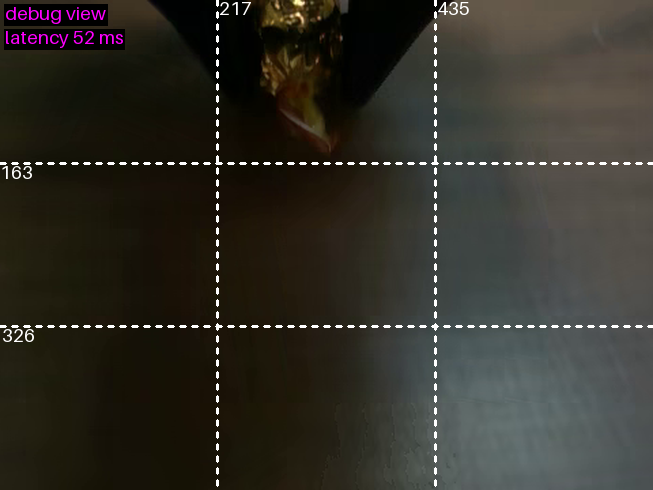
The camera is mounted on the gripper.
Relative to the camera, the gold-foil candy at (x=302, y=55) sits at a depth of 8.3 cm.
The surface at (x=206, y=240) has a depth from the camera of 8.4 cm.
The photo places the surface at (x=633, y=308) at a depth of 8.3 cm.
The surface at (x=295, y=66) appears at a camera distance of 8.3 cm.
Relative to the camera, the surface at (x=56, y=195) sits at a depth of 8.6 cm.
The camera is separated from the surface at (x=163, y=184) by 8.8 cm.
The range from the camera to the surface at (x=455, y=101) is 9.8 cm.
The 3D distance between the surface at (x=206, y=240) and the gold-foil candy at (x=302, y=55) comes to 3.9 cm.
